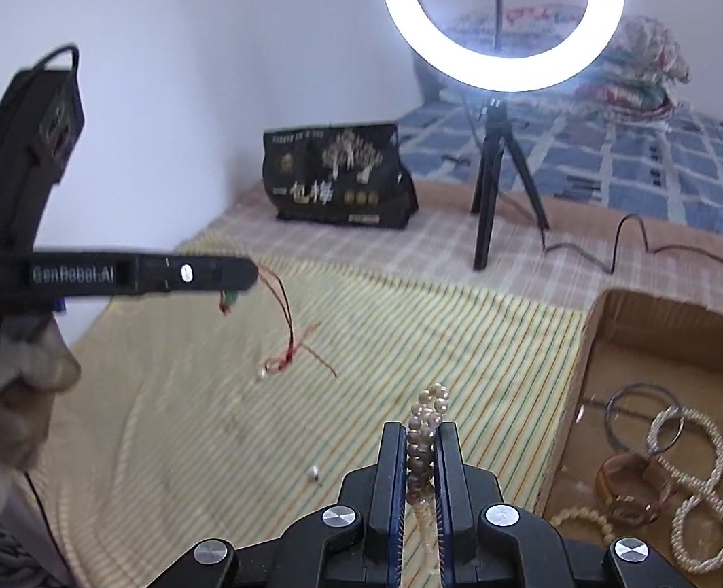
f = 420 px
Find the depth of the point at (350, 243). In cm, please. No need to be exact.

58 cm

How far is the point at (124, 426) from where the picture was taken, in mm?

394 mm

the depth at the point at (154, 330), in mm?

510 mm

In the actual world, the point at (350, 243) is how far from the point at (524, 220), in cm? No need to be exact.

25 cm

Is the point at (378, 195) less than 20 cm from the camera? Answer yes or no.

no

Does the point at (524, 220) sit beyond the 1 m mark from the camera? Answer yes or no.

no

